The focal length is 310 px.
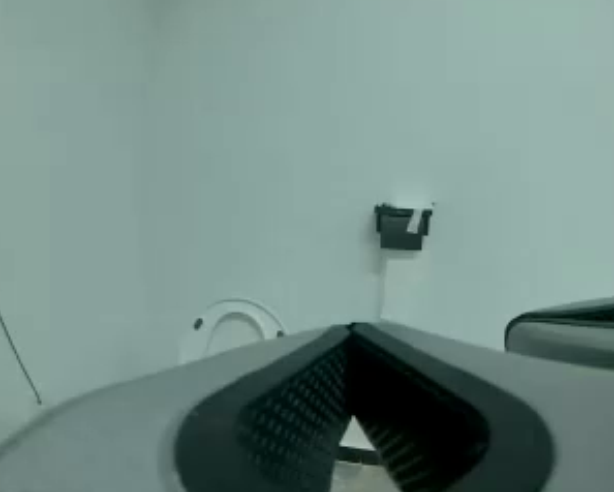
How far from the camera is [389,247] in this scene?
925 mm

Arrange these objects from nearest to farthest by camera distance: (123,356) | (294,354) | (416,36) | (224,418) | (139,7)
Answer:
1. (224,418)
2. (294,354)
3. (416,36)
4. (139,7)
5. (123,356)

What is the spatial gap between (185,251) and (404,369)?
50.20 inches

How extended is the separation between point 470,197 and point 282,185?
640mm

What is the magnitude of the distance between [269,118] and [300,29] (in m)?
0.352

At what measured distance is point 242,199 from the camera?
1.135 m

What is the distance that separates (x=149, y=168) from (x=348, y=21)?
38.93 inches

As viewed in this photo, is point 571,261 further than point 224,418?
Yes

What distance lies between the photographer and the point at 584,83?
72.1 centimetres

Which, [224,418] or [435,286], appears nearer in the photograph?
[224,418]

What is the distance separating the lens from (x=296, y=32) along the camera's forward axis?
0.954m

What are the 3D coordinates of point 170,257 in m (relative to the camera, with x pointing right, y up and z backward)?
(-0.566, -0.059, -1.276)

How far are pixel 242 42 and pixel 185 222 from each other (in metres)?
0.744

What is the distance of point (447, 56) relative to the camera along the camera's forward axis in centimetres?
83.7

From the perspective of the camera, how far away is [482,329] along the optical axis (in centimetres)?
99.0

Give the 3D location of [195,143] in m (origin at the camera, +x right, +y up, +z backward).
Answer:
(-0.444, 0.387, -1.147)

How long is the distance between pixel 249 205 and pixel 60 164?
0.669m

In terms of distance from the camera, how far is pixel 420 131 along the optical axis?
0.917 metres

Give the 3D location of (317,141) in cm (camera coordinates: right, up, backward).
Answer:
(3.3, 35.4, -101.8)

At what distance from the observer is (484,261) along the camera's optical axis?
944 mm

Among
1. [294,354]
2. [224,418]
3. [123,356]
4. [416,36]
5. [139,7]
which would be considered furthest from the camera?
[123,356]

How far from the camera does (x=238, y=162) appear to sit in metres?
1.112

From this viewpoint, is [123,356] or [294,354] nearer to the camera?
[294,354]
